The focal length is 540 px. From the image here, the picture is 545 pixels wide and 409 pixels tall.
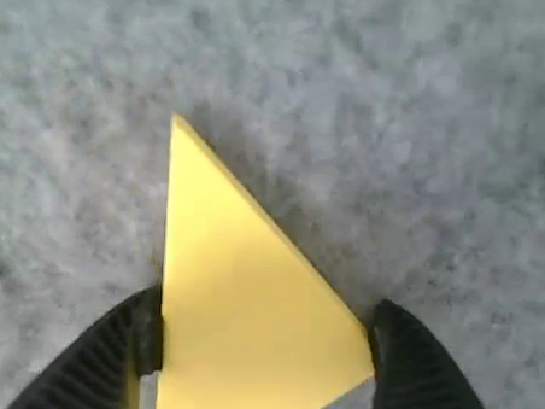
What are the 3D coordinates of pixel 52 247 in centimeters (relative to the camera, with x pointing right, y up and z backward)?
(-4.4, -0.9, -10.6)

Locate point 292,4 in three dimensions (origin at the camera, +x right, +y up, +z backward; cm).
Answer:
(0.3, 3.3, -9.0)

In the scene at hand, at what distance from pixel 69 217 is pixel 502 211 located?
0.273 feet

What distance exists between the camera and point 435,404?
0.091 m

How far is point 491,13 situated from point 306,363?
0.073 metres

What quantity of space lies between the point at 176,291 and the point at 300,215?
0.029 meters

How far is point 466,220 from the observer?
10.7 cm

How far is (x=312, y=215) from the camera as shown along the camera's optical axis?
10.5 centimetres

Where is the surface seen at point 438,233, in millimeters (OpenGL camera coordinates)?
(32, -6, -108)

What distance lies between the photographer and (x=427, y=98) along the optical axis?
9.8 cm

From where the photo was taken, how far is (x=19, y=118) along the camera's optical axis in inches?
3.76

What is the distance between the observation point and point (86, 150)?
9.8cm

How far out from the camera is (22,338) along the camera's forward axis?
0.370 ft

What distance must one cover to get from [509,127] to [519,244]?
2.4 centimetres

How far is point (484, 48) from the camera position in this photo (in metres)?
0.095

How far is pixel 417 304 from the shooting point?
0.374 ft

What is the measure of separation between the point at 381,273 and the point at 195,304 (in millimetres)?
38

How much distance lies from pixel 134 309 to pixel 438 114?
6.8 cm
